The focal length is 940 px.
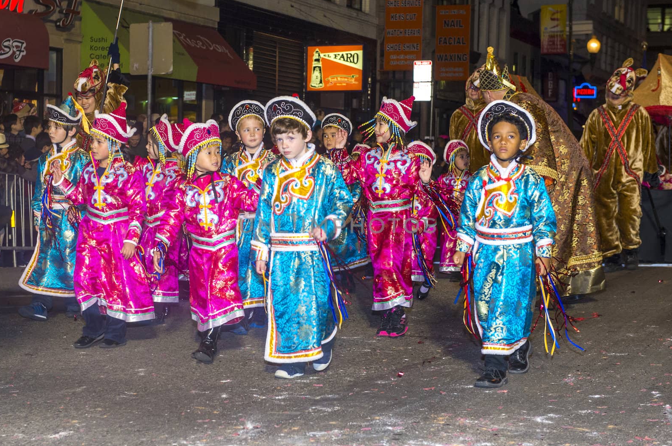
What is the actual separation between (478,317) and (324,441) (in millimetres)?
1766

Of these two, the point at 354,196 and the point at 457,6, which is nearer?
the point at 354,196

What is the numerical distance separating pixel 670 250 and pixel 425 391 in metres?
7.34

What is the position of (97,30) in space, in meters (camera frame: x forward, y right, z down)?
(16.47, -4.18, -3.37)

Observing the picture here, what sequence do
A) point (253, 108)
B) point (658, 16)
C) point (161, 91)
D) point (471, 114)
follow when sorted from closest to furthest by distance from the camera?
point (253, 108)
point (471, 114)
point (161, 91)
point (658, 16)

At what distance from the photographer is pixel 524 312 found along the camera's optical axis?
5.86 meters

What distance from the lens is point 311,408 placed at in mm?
5117

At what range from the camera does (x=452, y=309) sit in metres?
8.56

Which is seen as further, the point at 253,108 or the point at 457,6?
the point at 457,6

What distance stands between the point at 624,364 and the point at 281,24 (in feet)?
57.7

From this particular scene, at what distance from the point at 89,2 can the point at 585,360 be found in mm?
12655

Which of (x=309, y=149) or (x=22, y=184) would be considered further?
(x=22, y=184)

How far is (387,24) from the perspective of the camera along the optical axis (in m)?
24.8

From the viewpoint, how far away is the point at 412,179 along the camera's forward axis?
7488 mm

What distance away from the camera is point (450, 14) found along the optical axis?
26.8 m

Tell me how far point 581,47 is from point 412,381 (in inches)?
2040

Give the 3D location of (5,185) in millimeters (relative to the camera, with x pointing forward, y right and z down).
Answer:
(10360, -3635, -410)

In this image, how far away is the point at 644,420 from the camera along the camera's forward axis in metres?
4.89

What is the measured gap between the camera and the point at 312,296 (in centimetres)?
586

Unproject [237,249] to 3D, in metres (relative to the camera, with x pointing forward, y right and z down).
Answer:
(6.48, -0.68, 0.18)

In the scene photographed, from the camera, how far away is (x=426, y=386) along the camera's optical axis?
5.67 meters

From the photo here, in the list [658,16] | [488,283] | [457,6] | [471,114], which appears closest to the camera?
[488,283]

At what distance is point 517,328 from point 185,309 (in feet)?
11.8
